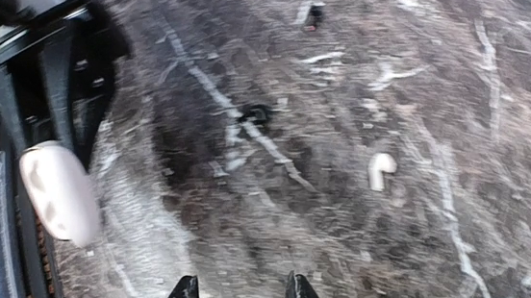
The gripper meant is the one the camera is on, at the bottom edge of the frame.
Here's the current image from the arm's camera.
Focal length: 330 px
<question>You're looking through the wrist camera. How would you move to aim straight at the small white pod at (x=56, y=180)?</question>
<answer>88 mm left, then 3 mm up</answer>
<question>Give the along-axis distance from the fingertip plane to the small white pod at (x=56, y=180).</question>
<answer>50 mm</answer>
